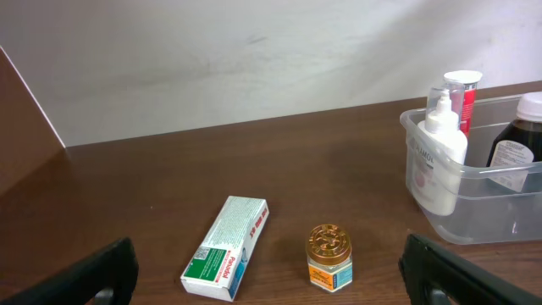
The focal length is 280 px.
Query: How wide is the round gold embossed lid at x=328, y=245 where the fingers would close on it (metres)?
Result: about 0.038 metres
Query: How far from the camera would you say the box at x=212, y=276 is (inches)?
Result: about 10.1 inches
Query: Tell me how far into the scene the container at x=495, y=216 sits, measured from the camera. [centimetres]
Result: about 25.0 centimetres
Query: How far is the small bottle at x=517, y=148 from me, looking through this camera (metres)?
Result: about 0.239 metres
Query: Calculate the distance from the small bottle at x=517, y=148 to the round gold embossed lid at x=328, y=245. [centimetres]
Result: about 18.6 centimetres
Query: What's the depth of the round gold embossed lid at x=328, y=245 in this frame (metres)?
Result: about 0.238 metres
